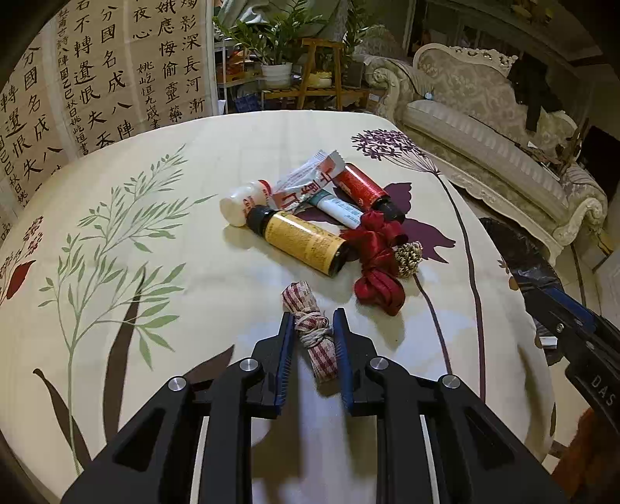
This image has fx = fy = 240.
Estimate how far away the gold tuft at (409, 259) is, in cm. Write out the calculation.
Physical size: about 2.1 cm
Endpoints: (406, 242), (412, 275)
Apparent size = sqrt((412 - 406)^2 + (275 - 242)^2) = 34 px
Distance from the camera = focal length * physical size / apparent size = 240 * 2.1 / 34 = 14.8 cm
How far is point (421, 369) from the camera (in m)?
0.11
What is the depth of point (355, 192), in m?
0.19
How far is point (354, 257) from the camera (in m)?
0.16
